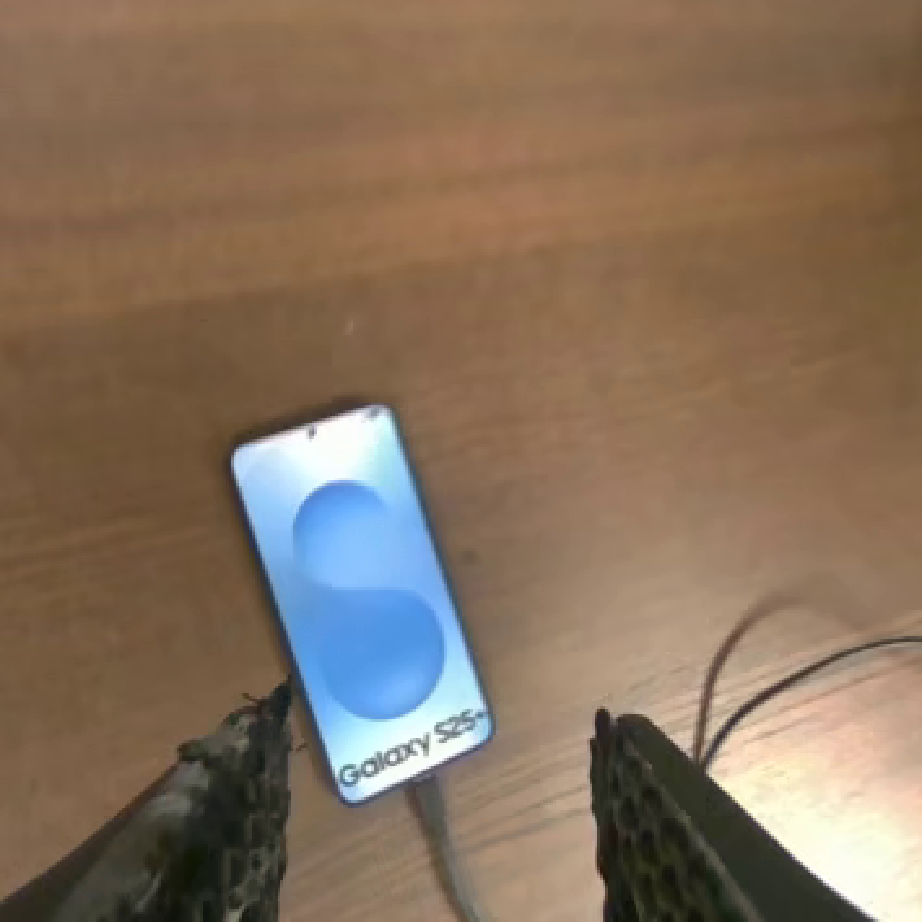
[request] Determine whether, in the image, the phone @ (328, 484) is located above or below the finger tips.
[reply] above
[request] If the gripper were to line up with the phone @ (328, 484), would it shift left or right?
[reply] left
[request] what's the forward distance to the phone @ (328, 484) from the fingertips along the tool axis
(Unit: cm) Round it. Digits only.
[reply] 24
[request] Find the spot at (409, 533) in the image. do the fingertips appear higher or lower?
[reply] lower
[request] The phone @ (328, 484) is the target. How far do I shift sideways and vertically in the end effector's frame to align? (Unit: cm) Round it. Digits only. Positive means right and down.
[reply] (-6, 10)
